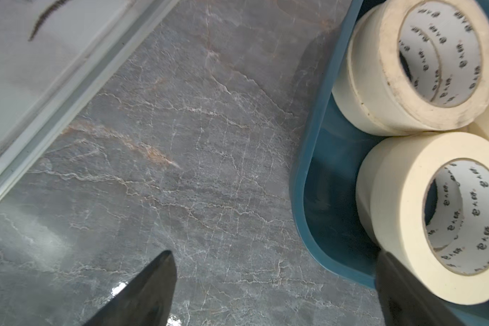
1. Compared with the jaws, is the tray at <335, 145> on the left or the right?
That's right.
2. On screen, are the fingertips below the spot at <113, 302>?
No.
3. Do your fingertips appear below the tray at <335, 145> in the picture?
Yes.
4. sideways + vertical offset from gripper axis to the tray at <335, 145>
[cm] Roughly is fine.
To center the tray at <335, 145> on the tool axis, the gripper moves 6 cm to the right and 4 cm down.
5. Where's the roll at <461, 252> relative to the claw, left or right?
Should be right.
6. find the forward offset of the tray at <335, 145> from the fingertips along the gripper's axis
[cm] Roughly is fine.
15 cm from the fingertips.
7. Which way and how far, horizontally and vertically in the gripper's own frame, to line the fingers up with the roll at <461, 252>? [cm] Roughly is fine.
Shift 16 cm to the right and 9 cm down.
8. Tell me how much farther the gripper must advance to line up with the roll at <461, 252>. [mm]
74 mm from the fingertips.
